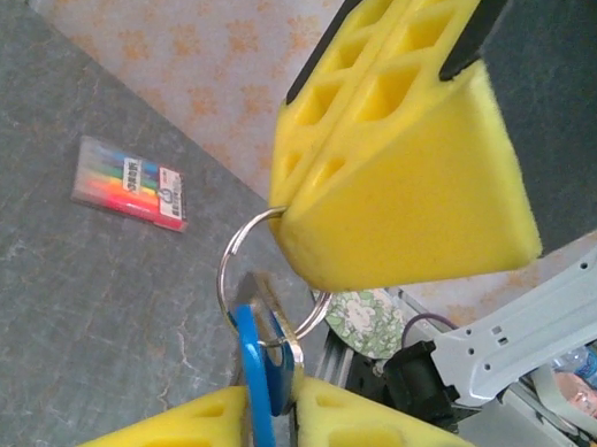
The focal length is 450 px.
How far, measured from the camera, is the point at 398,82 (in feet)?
0.25

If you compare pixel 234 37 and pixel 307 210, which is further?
pixel 234 37

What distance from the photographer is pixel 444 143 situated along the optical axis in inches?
2.51

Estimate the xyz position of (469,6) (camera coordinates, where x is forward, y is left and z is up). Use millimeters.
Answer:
(72, -26, 33)

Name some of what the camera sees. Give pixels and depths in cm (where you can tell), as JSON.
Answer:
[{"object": "key", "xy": [293, 354], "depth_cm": 7.8}, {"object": "blue tag", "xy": [258, 417], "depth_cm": 6.9}, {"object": "keyring", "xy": [221, 270]}]

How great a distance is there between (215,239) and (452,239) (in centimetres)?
53.2

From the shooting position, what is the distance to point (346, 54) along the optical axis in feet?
0.32

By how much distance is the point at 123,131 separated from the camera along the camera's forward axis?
0.61 m

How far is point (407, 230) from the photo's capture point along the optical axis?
0.231ft

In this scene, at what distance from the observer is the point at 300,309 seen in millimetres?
598

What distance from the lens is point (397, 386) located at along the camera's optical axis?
0.45 meters

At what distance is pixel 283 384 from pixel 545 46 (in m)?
0.07

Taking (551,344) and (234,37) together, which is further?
(234,37)

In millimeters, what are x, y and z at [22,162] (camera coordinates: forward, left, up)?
(469, 298, 66)

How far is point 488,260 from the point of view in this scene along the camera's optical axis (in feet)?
0.23

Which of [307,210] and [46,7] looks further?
[46,7]

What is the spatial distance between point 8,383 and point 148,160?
13.68 inches
